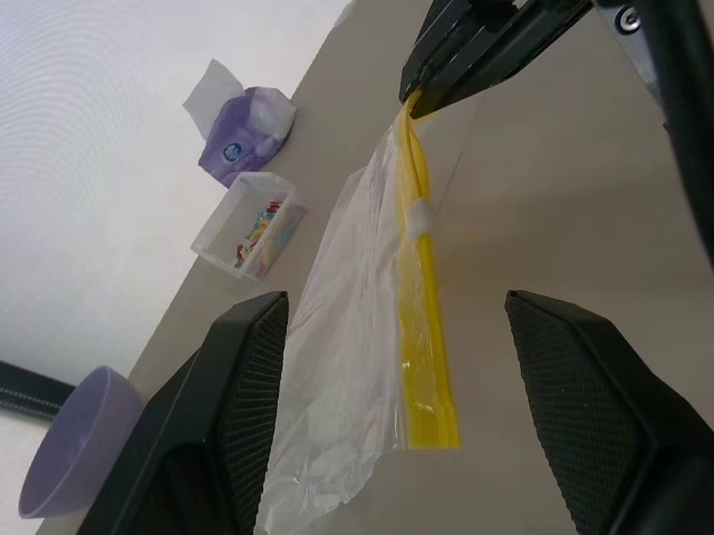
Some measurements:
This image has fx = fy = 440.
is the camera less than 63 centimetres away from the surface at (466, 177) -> Yes.
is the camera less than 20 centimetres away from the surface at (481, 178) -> No.
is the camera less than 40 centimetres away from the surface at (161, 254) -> No.
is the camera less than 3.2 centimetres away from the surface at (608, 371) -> No.
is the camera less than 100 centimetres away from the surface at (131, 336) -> Yes.
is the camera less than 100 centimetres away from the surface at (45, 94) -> Yes.
